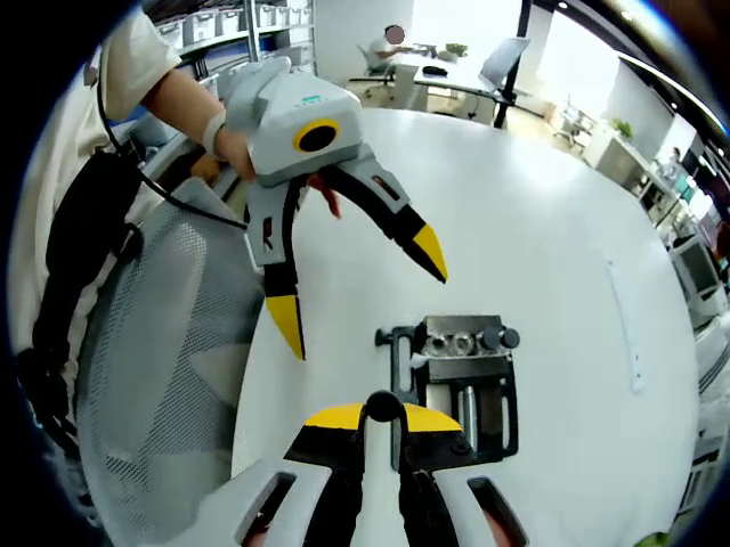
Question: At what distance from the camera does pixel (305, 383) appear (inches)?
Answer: 8.9 in.

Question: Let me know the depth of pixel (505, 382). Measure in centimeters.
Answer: 22.3 cm.

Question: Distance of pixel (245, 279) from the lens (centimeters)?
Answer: 27.3 cm.

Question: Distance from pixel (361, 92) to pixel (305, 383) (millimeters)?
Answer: 3978 mm.

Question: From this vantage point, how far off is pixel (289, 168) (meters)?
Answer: 0.126 m.

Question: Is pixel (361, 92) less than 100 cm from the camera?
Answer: No.

